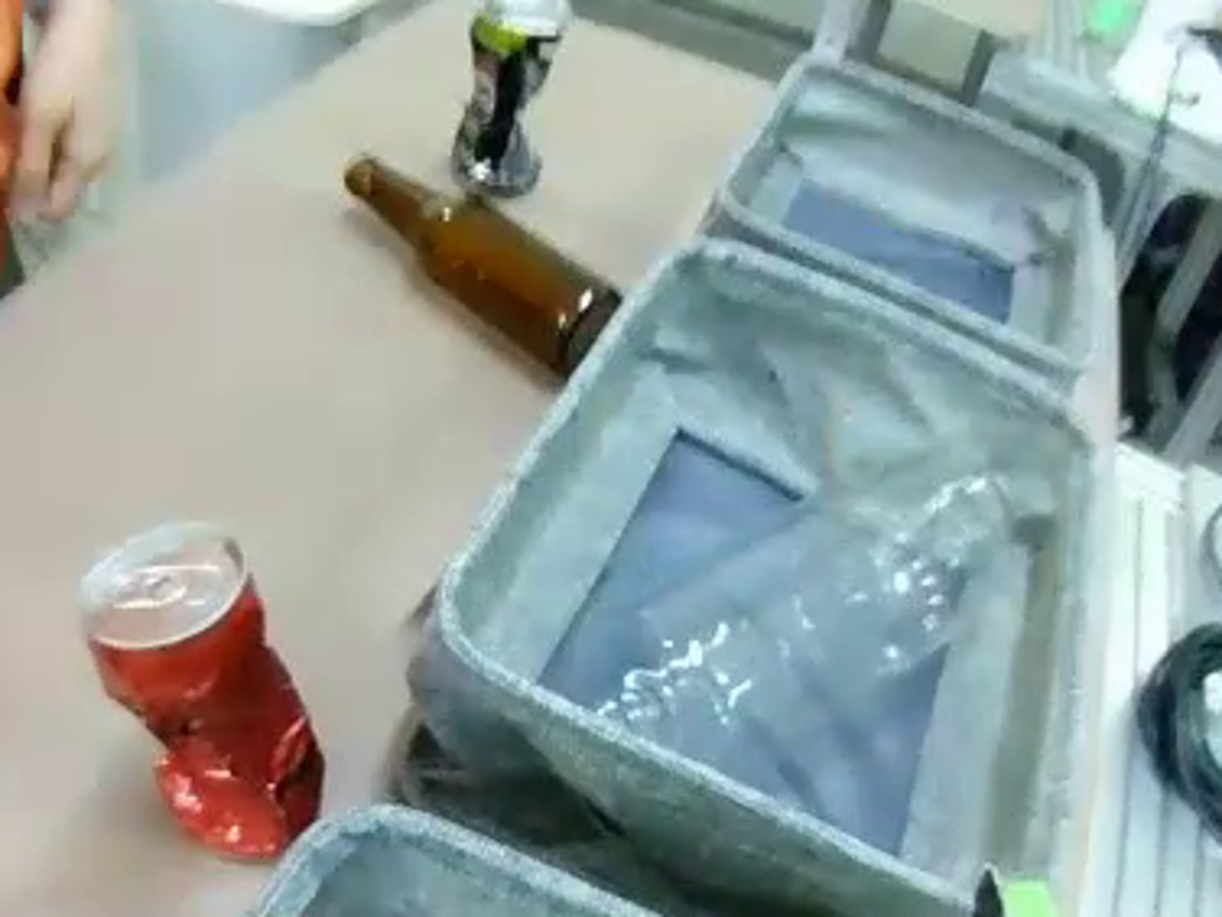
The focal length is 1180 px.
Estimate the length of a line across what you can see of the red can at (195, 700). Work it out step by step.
Real size: about 4.6 cm
Endpoints: (143, 722), (282, 665)
Apparent size = sqrt((282 - 143)^2 + (722 - 665)^2) = 150 px
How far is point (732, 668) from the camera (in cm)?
48.2
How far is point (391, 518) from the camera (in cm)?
52.3
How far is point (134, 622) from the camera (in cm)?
32.5
